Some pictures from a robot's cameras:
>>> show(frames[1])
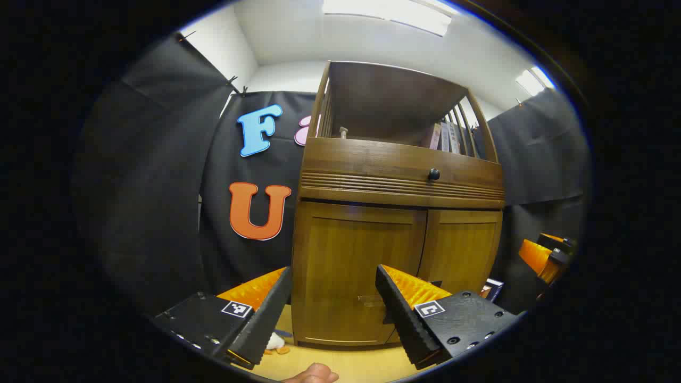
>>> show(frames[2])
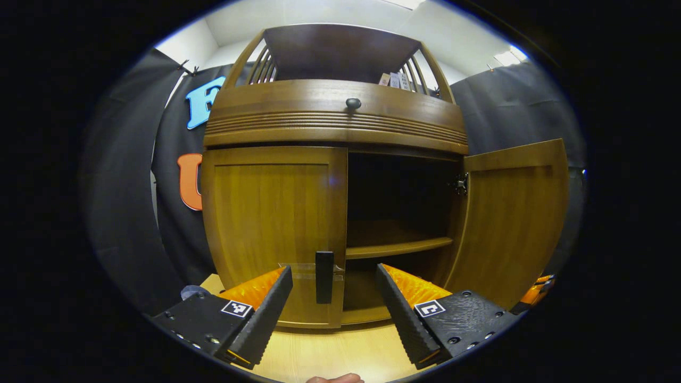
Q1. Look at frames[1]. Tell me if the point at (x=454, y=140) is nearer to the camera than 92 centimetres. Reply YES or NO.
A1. YES.

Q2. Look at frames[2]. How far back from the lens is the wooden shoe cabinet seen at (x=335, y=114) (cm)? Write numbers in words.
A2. Twenty-five centimetres.

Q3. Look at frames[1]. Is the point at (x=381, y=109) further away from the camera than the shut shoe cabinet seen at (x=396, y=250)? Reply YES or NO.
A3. YES.

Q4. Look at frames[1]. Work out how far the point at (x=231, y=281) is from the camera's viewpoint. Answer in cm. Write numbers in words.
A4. Fifty-nine centimetres.

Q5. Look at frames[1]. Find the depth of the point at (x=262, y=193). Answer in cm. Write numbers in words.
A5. Sixty-eight centimetres.

